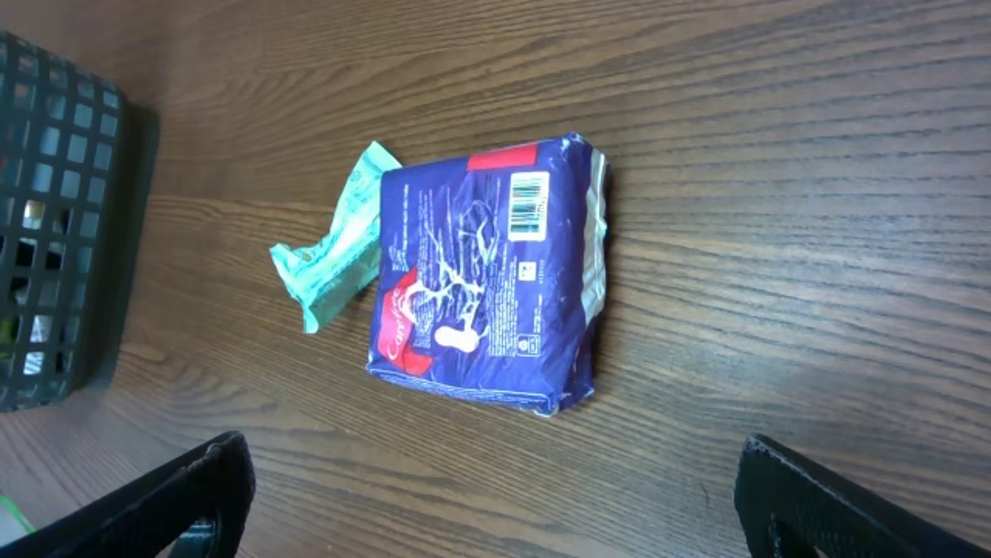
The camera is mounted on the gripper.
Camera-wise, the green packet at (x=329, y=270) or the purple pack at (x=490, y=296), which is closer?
Going with the purple pack.
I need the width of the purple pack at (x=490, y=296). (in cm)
Looks like 12.3 centimetres.
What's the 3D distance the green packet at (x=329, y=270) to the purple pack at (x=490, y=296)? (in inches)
About 5.8 inches, straight-line.
